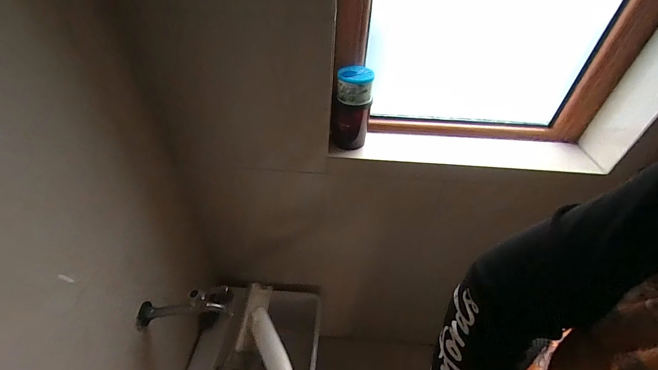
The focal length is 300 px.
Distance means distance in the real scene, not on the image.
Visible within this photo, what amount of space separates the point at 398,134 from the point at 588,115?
40.7 cm

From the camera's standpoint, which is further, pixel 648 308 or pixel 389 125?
pixel 389 125

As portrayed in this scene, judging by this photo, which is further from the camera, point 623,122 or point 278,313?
point 278,313

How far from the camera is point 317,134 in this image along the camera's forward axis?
64.4 centimetres

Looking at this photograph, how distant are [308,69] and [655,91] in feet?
2.21

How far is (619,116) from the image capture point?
2.083 ft

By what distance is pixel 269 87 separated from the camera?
0.60 m

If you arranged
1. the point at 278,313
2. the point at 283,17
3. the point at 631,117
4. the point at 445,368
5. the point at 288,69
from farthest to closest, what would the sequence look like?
the point at 278,313, the point at 631,117, the point at 288,69, the point at 283,17, the point at 445,368

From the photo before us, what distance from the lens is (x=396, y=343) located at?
49.99 inches

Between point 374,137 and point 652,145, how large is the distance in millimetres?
508

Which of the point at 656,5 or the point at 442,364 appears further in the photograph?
the point at 656,5

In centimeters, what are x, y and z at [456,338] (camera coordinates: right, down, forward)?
(12.5, 15.0, 29.6)

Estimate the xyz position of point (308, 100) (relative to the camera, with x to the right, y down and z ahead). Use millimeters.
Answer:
(-40, -170, 608)

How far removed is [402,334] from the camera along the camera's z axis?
1201 millimetres

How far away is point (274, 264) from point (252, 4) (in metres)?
0.69

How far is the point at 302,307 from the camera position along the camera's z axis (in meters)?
0.96

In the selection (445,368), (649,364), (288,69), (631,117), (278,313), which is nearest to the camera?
(649,364)

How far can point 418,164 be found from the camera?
2.084 ft

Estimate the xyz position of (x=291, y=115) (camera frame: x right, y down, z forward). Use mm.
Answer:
(-77, -145, 628)

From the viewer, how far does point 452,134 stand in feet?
2.31

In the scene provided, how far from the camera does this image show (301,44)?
0.52 meters

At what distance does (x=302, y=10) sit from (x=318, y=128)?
23.0 cm

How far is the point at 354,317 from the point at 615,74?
1.01 metres
